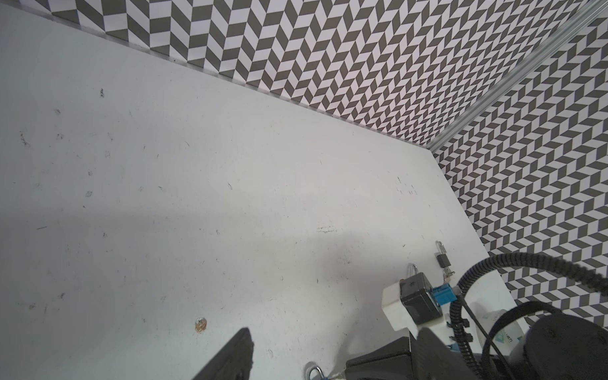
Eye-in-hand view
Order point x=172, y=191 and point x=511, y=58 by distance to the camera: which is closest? point x=172, y=191
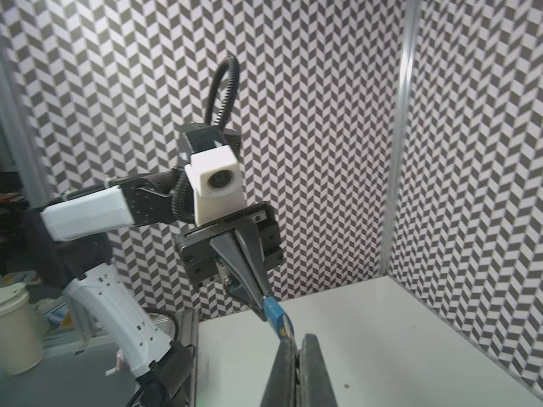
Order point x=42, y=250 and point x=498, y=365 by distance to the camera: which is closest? point x=42, y=250
